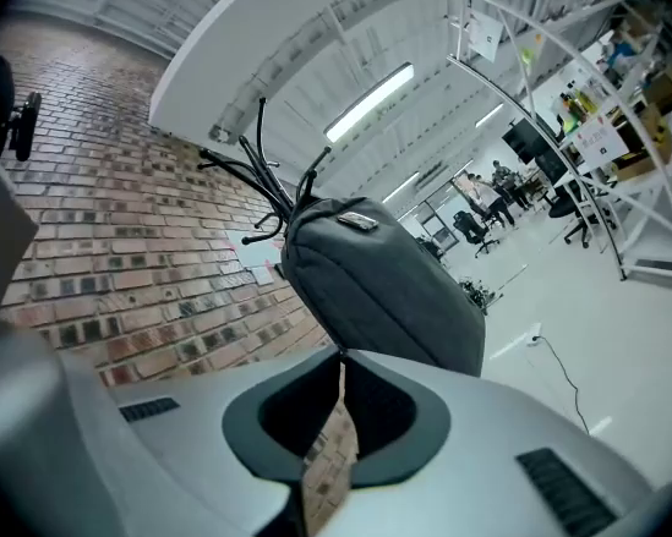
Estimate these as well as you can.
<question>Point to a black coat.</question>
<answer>not in the image</answer>
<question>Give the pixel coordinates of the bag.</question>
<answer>378,283</answer>
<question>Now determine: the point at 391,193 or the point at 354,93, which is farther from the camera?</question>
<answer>point at 391,193</answer>
